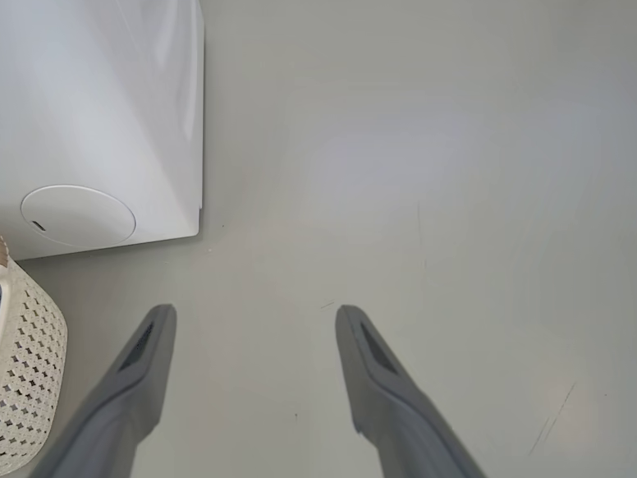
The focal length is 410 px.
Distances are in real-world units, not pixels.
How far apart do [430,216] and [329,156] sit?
5.16 inches

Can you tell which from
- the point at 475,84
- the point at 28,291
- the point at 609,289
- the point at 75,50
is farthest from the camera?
the point at 475,84

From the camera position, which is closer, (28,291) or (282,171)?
(28,291)

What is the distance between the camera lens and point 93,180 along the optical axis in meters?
0.317

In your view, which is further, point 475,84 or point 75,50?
point 475,84

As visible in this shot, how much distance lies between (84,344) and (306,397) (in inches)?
8.81

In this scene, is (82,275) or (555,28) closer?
(82,275)

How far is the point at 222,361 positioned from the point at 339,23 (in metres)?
0.516

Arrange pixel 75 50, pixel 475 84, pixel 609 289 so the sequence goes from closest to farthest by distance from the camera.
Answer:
pixel 75 50
pixel 609 289
pixel 475 84

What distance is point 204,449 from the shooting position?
1.063 feet

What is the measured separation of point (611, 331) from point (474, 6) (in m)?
0.469

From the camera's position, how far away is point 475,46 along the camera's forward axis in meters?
0.573

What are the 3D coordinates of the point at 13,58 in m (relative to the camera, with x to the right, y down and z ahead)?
(-0.180, -0.109, 0.216)

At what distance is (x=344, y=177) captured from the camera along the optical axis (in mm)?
467

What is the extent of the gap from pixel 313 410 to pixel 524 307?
0.202 m

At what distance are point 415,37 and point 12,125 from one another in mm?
517

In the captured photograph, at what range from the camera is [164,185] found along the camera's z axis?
0.338 metres

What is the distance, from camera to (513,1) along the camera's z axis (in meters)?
0.618

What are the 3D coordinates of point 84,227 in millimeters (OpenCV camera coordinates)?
(-229, -12, 371)

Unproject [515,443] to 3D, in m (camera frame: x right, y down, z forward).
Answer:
(0.145, 0.153, 0.329)

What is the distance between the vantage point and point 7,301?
0.276 meters

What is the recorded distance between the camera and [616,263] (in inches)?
15.92

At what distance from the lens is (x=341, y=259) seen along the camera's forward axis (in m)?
0.414
